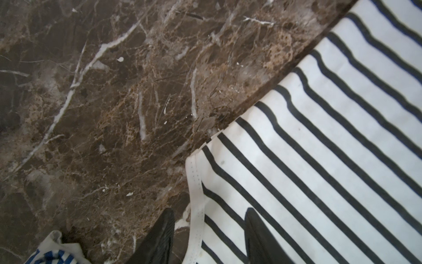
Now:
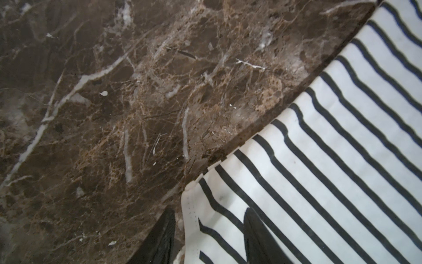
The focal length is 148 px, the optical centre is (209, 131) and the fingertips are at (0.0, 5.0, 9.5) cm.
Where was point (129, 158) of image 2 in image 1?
[142, 118]
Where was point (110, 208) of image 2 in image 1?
[127, 162]
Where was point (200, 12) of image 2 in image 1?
out of view
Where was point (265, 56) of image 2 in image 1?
[274, 11]
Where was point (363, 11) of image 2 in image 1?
out of view
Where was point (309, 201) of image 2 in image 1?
[315, 168]
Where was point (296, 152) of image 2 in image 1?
[300, 118]
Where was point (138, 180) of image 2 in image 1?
[151, 137]
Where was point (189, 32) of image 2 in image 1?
out of view
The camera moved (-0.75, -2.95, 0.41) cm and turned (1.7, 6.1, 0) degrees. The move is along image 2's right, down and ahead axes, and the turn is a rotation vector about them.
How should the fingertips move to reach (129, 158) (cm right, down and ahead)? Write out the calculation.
In image 1: (142, 118)
Lens distortion: small
Corrected for the turn = (142, 118) rotated by (-1.7, -6.1, 0) degrees = (122, 122)
Parallax in y = 122 - 158 = -36 px
Pixels from centre = 122 - 131 = -9 px
Depth = (focal length · move down - pixels from centre · move ahead) / parallax = (148 · (-2.95) - (-9) · 0.41) / (-36) = (-436.6 - (-3.69)) / (-36) = -432.91 / (-36) = 12.0 cm
Right of the camera = (x - centre x) · depth / focal length = (129 - 209) · 12.0 / 148 = -6.5 cm
Down from the camera = (y - centre y) · depth / focal length = (158 - 131) · 12.0 / 148 = 2.2 cm
From the fingertips = (right, down, depth) - fingertips = (-6.5, 2.2, 12.0) - (0.0, 5.0, 9.5) = (-6.5, -2.8, 2.5) cm
Is that point where the fingertips would close? no
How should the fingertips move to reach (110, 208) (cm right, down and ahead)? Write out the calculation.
In image 1: (127, 162)
Lens distortion: small, but non-square pixels can throw off triangulation
Estimated depth ≈ 12.7 cm
Right of the camera ≈ -8.5 cm
Down from the camera ≈ 6.1 cm
From the fingertips = (right, down, depth) - fingertips = (-8.5, 6.1, 12.7) - (0.0, 5.0, 9.5) = (-8.5, 1.1, 3.2) cm
Is that point where the fingertips would close? no
